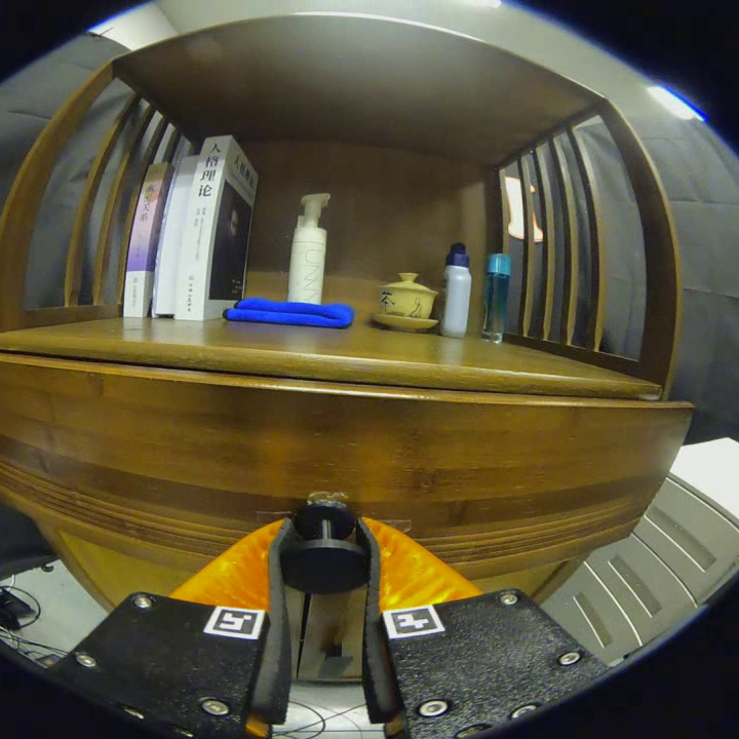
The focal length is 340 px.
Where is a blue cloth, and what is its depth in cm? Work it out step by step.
Location: (261, 311)
Opposite edges: (228, 309), (353, 317)
Span in the image = √((353 - 228)² + (317 - 309)²) = 125 px
Real span ≈ 13.9 cm
Depth = focal length · real span / span in the image = 340 · 13.9 / 125 = 37.8 cm
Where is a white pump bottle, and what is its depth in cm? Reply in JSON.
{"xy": [311, 237], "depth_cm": 37.6}
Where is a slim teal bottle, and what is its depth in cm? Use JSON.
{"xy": [499, 263], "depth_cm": 38.4}
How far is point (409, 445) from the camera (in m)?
0.15
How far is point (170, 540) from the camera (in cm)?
15.8
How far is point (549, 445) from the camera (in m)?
0.15
